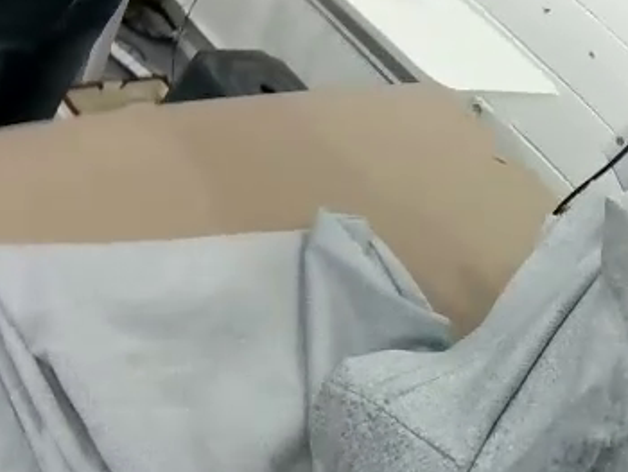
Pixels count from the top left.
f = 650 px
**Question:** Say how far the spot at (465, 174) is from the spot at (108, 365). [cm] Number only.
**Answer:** 46.0

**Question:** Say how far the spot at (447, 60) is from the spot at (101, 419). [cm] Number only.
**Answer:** 81.2

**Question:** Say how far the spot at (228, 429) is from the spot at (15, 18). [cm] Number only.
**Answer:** 43.9

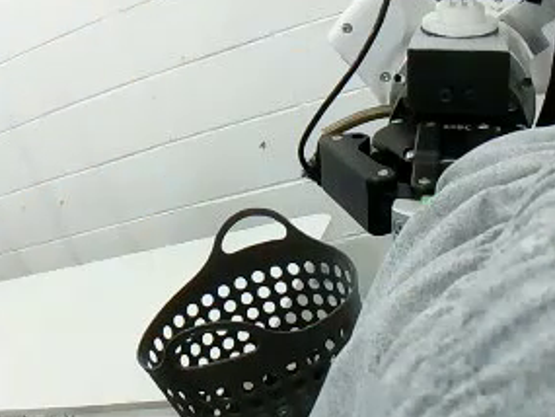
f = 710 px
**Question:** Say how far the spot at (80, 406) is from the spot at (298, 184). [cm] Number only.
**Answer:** 98.1

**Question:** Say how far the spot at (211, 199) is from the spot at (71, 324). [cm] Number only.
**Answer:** 69.5

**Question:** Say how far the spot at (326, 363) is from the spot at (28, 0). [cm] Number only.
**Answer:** 160.3

